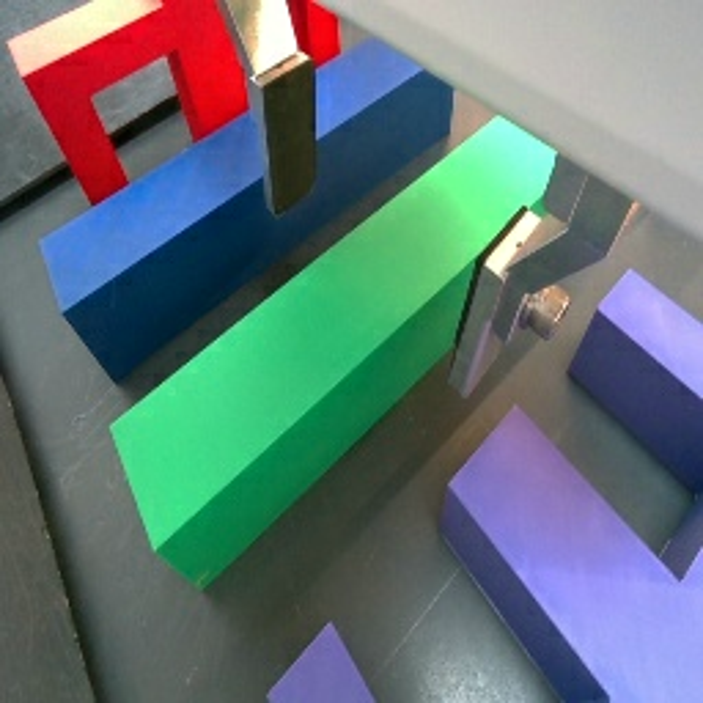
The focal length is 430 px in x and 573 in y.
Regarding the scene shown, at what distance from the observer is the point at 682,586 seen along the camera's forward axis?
108 mm

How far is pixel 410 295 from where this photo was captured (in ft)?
0.481

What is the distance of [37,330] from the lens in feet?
0.661

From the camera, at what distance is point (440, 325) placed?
16.3cm

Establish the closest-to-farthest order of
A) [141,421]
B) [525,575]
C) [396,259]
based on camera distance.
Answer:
[525,575], [141,421], [396,259]

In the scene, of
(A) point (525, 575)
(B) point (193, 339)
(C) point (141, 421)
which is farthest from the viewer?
(B) point (193, 339)

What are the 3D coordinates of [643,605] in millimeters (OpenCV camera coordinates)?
(75, 47, 106)

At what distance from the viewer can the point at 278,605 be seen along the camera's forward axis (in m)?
0.142

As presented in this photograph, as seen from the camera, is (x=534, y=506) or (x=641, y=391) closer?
(x=534, y=506)

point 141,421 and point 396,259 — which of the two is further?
point 396,259

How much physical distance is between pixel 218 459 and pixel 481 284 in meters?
0.084

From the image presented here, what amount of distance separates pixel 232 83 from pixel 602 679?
23.9cm

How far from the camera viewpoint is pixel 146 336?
18.4cm

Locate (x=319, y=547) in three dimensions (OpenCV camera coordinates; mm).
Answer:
(-8, 50, 149)

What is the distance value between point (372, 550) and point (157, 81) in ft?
0.835

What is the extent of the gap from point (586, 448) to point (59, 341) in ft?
0.744

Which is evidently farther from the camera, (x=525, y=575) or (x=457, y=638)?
(x=457, y=638)

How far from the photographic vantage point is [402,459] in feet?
0.526

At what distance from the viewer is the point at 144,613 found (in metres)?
0.143

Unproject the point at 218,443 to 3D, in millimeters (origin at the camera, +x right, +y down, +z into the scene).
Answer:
(-37, 20, 128)

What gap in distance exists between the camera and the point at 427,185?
17.0 cm

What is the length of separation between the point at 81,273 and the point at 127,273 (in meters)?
0.018

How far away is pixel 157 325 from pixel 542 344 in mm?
162
